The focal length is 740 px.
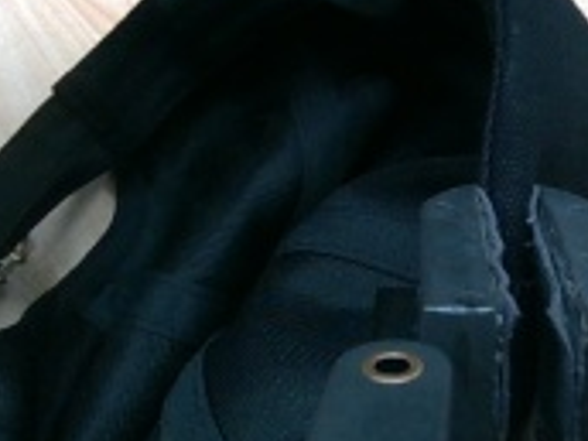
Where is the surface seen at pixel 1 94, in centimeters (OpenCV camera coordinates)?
(-10.6, -4.7, 29.9)

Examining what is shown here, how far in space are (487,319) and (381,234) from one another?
3.79 inches

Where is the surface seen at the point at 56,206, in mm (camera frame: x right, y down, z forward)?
(-70, -4, 244)

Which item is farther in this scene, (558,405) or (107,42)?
(107,42)

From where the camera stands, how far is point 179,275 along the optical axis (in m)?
0.200

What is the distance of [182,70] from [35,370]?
0.294 ft

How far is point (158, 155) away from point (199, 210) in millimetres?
27

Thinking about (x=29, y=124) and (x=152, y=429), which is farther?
(x=29, y=124)

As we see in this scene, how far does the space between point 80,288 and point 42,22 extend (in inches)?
6.10

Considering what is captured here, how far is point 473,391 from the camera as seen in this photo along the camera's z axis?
0.077 metres

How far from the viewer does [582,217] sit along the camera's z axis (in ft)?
0.313

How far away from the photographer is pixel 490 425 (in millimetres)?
77

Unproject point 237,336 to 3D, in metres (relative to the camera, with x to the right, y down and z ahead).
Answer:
(-0.012, 0.026, 0.175)

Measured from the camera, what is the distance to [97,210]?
240mm

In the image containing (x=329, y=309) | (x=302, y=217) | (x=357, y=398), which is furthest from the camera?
(x=302, y=217)

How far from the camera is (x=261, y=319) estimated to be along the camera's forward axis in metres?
0.174

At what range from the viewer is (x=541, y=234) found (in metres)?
0.095

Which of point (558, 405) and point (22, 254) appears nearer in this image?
point (558, 405)

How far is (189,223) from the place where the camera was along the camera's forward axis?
212 millimetres

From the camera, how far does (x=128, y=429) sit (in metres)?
0.183

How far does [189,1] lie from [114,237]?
7.0 cm

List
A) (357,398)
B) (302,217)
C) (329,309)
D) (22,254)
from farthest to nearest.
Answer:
(22,254) > (302,217) > (329,309) > (357,398)

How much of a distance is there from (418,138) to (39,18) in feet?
0.616
